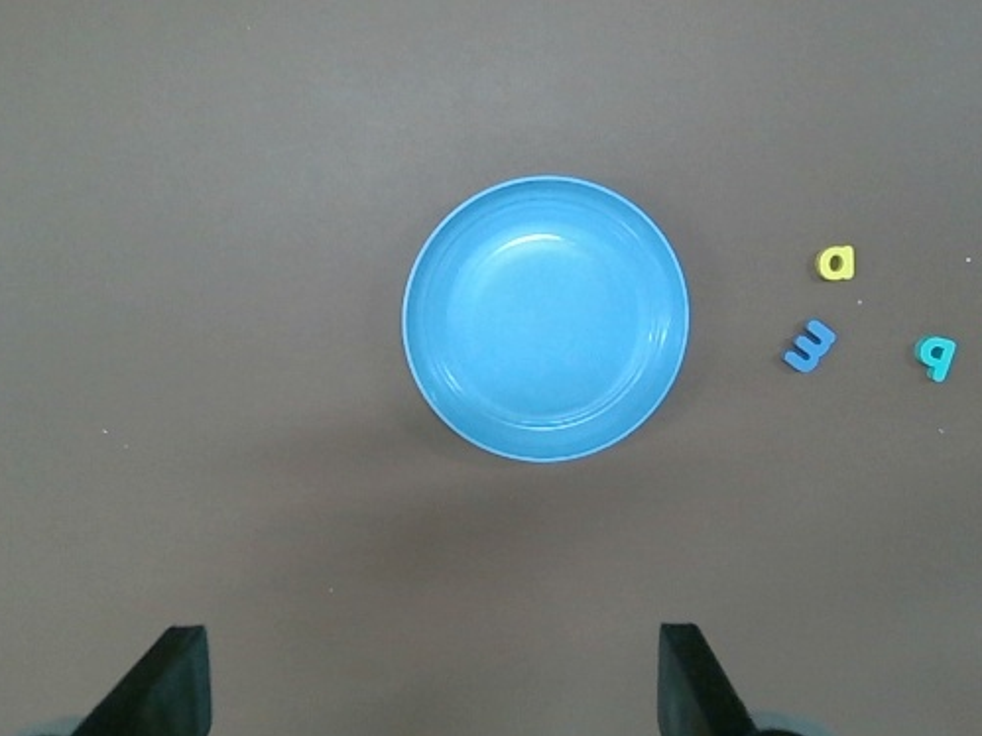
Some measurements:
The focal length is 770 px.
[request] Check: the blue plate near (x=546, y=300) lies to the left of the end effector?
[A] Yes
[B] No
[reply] [B]
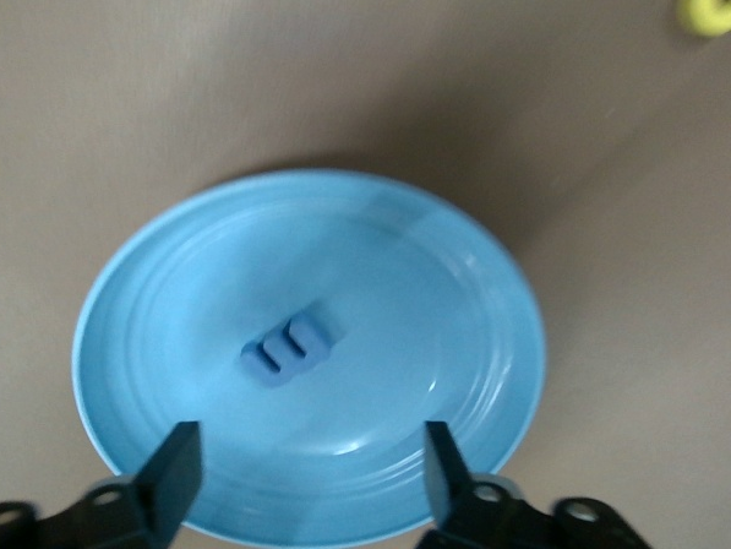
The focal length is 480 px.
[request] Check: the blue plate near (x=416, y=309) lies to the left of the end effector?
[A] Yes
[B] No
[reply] [B]
